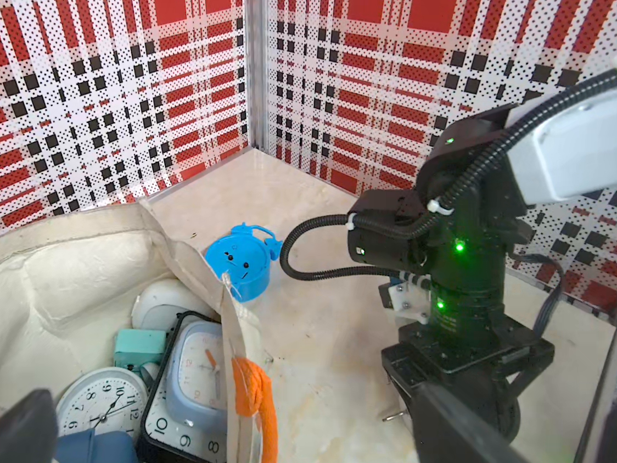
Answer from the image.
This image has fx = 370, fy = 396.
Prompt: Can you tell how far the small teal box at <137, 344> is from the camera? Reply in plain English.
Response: Seen from the camera, the small teal box at <137, 344> lies at a depth of 42.9 cm.

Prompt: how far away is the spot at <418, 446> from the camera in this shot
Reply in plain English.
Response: The estimated depth of the spot at <418, 446> from the camera is 10.7 cm.

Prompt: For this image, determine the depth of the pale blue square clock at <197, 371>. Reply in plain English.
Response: From where the picture was taken, the pale blue square clock at <197, 371> is about 36.4 cm away.

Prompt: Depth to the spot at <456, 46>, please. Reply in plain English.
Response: The z-distance from the camera to the spot at <456, 46> is 61.5 cm.

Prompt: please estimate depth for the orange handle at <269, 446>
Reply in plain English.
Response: From where the picture was taken, the orange handle at <269, 446> is about 29.9 cm away.

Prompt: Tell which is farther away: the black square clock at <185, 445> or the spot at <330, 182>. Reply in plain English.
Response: Seen from the camera, of the black square clock at <185, 445> and the spot at <330, 182> the further one is the spot at <330, 182>.

